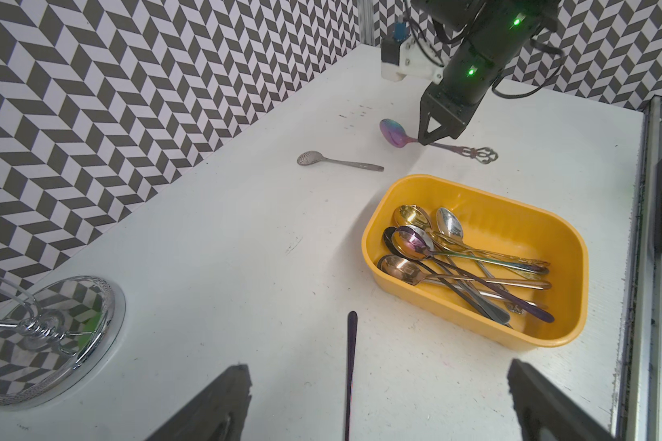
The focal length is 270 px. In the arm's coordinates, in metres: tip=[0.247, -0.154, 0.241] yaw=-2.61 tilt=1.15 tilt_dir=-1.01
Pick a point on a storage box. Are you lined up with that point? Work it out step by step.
Storage box: at (504, 226)
Where the gripper would land if lowered vertically: (386, 423)
Error right in the image ~ 0.172 m
Error up in the image ~ 0.202 m
Image right, in the arm's axes = (cos(yaw), sin(yaw)) = (cos(-2.61), sin(-2.61)) = (-0.862, -0.507)
Image up, in the arm's axes = (-sin(yaw), cos(yaw)) = (0.507, -0.862)
Move = error right * image right + error up * image up = 0.172 * (-0.862, -0.507) + 0.202 * (0.507, -0.862) = (-0.046, -0.261) m
Goal = tip + move = (0.247, -0.154) + (-0.046, -0.261) = (0.201, -0.415) m
Distance to move = sqrt((-0.046)**2 + (-0.261)**2) = 0.265 m
Lined up (within 0.02 m)? 0.265 >= 0.02, so no
